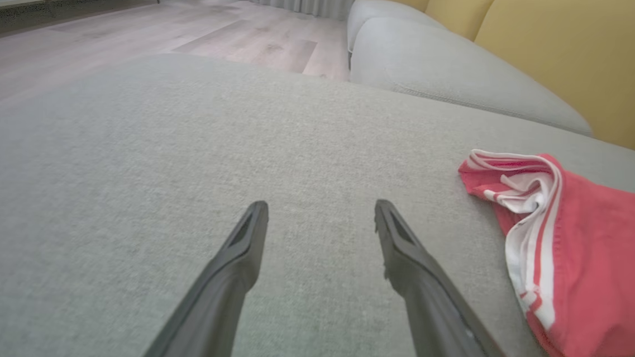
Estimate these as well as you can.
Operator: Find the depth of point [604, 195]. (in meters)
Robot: 0.212 m
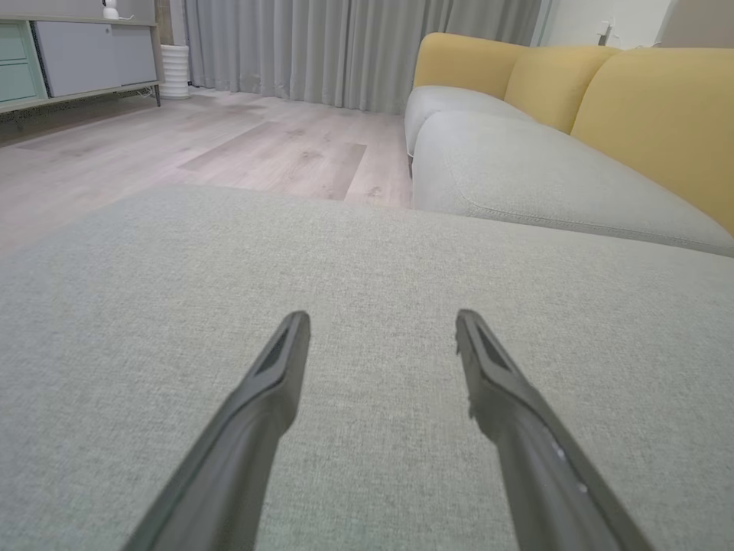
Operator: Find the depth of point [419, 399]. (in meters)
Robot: 0.201 m
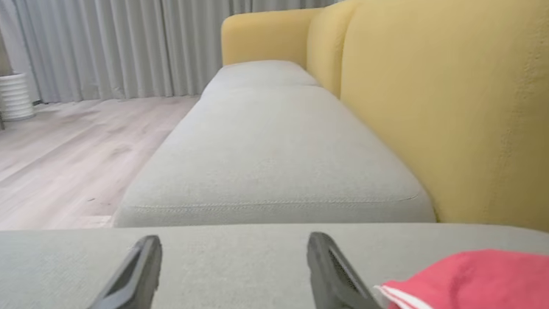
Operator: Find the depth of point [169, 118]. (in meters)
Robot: 2.736 m
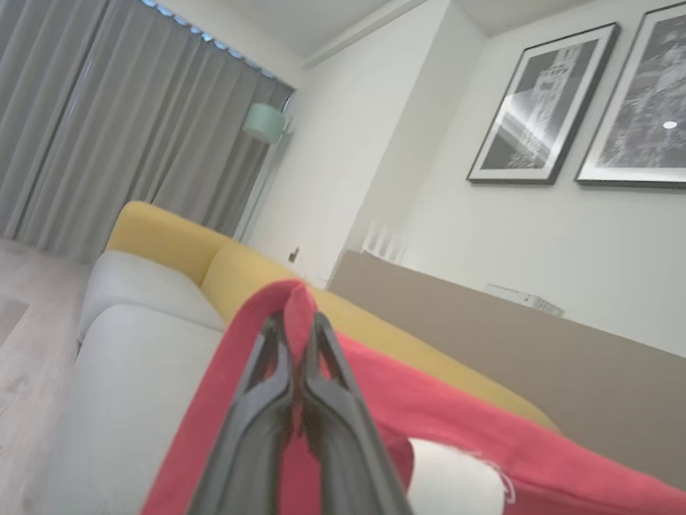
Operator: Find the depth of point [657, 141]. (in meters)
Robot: 1.346 m
